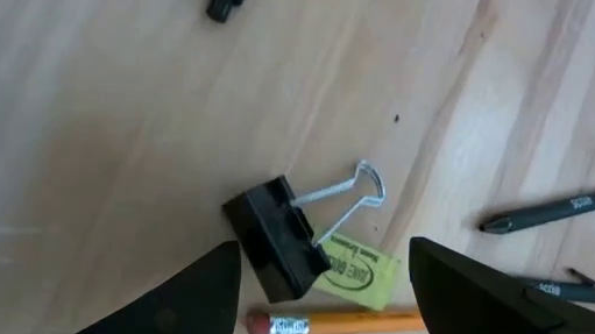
depth of the small yellow tag located at (354, 274)
Roughly is fine.
Answer:
5 inches
depth of pixel (460, 149)
Roughly is fine.
Answer:
6 inches
depth of the black pens located at (564, 208)
Roughly is fine.
Answer:
7 inches
depth of pixel (70, 227)
Roughly is fine.
Answer:
4 inches
depth of pixel (288, 285)
Roughly is fine.
Answer:
4 inches
